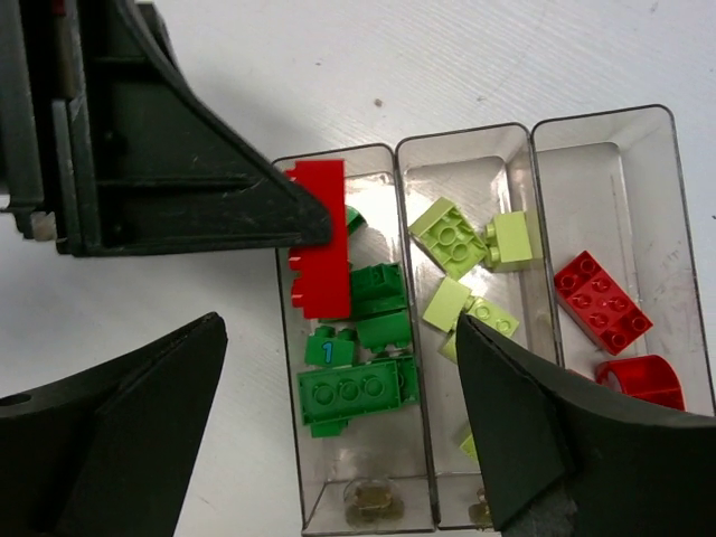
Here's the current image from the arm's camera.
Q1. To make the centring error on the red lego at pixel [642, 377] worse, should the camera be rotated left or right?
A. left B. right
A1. A

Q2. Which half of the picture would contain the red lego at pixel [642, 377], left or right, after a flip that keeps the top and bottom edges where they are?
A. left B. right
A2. A

